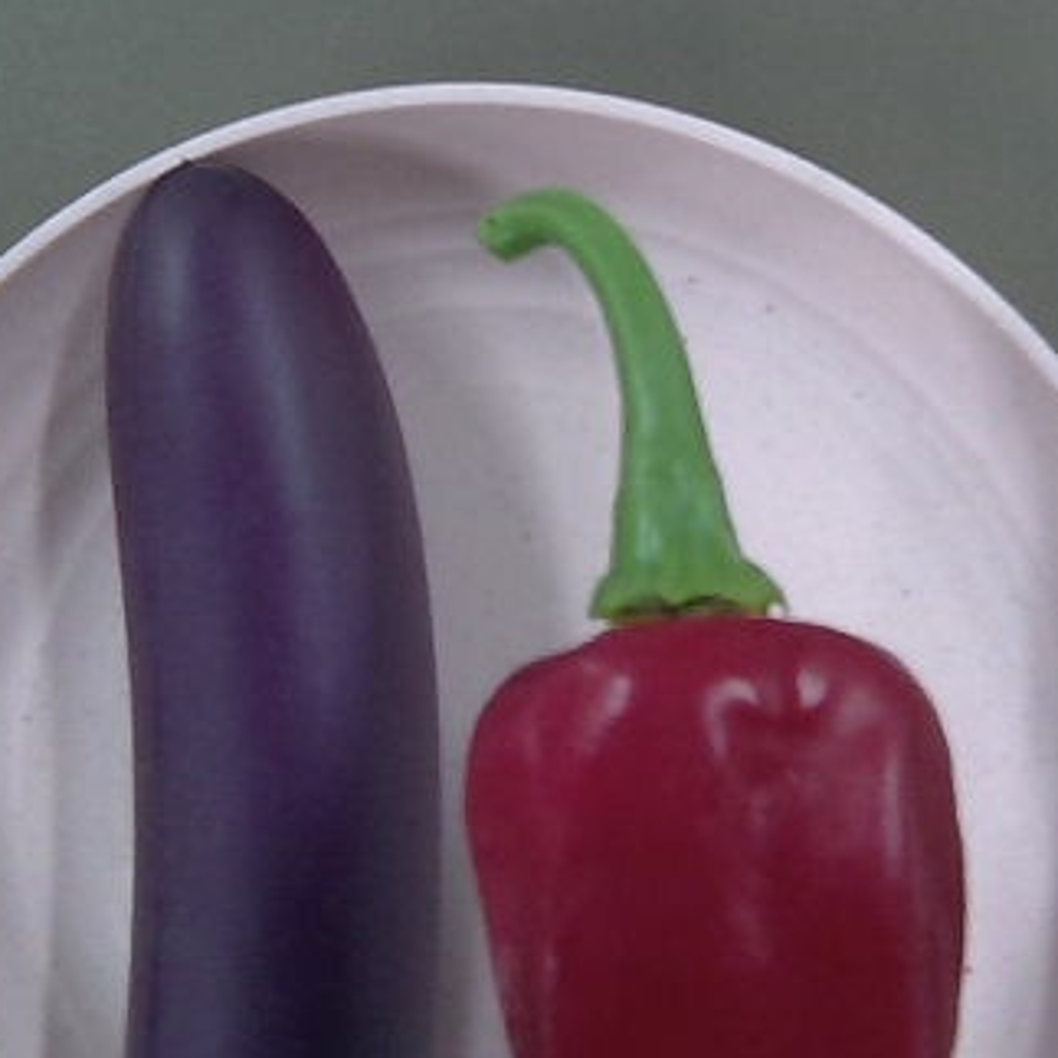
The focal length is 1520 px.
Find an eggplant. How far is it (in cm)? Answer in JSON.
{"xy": [260, 470], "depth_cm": 19.2}
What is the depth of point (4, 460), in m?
0.224
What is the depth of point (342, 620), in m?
0.193
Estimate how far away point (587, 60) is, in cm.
23.5
